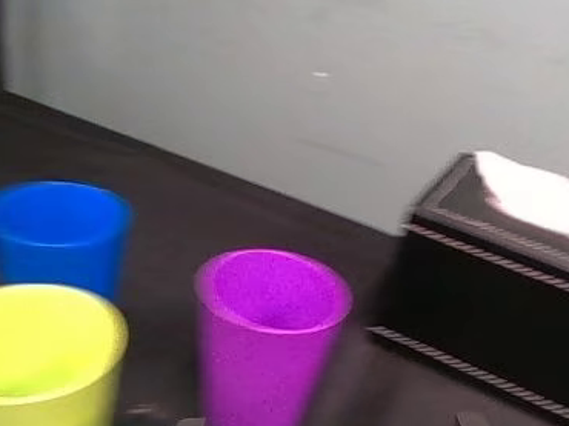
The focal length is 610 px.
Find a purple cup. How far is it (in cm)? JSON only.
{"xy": [274, 305], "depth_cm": 30.5}
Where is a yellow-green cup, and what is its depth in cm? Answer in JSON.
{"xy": [17, 363], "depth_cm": 24.4}
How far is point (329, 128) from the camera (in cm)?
78.0
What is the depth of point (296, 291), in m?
0.299
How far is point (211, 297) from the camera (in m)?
0.259
